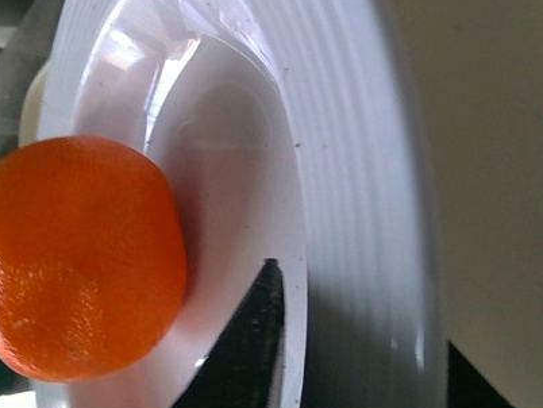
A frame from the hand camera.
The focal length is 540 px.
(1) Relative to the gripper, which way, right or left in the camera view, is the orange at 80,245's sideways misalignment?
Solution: left
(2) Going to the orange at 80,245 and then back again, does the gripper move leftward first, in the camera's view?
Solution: yes
